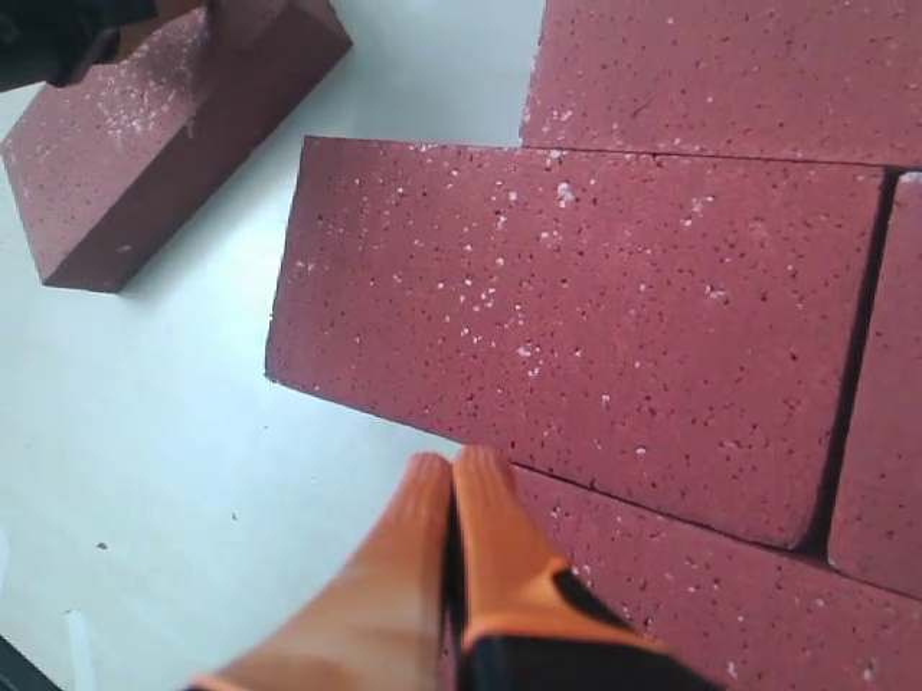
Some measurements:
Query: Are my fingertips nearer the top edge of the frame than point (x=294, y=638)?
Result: yes
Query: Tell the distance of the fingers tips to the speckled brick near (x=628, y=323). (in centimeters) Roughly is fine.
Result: 14cm
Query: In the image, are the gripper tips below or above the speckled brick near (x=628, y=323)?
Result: below
